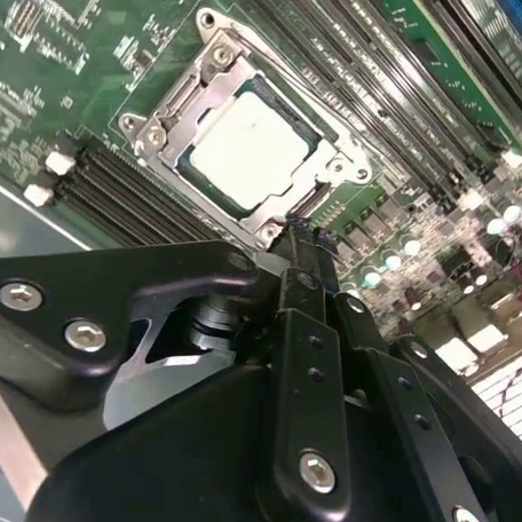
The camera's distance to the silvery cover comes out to 199 millimeters.
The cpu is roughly 43 millimeters across.
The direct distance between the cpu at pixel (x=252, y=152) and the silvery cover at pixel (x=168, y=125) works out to 38 millimeters.
